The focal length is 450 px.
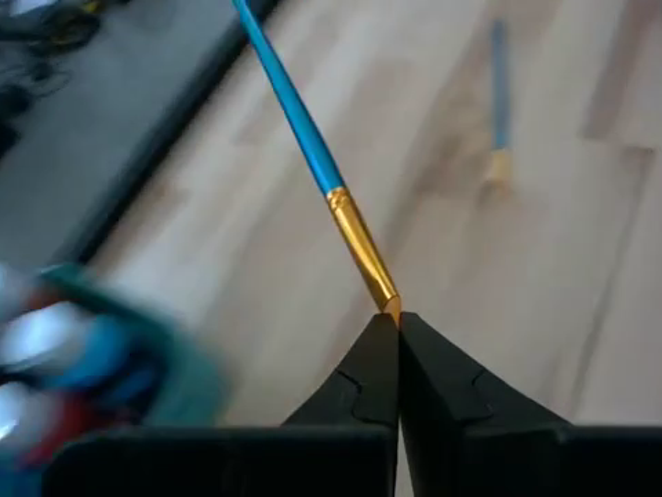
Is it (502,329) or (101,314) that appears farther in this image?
(101,314)

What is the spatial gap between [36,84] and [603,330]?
309.2cm

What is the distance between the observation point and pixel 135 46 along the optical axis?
7.818 ft

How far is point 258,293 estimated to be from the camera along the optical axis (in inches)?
11.90

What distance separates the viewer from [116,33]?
2.522m

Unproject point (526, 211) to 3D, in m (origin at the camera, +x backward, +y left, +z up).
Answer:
(-0.262, -0.117, 0.022)

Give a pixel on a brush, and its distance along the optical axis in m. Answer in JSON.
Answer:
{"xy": [497, 95], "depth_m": 0.310}

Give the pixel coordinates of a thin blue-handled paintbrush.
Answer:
[299, 127]

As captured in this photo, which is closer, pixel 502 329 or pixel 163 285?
pixel 502 329

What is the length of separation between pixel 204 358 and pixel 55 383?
76 mm

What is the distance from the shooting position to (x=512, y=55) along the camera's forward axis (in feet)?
1.058

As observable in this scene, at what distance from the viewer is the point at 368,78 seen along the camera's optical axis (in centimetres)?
36.5

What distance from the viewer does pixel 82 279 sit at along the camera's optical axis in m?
0.276

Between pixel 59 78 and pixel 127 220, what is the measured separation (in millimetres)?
2658

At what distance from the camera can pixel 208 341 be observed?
0.979ft

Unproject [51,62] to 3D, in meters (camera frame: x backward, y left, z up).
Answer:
(-2.625, 1.592, 1.060)

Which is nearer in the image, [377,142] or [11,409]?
[11,409]

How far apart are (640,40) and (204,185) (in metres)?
0.334

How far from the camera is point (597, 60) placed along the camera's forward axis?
294 millimetres
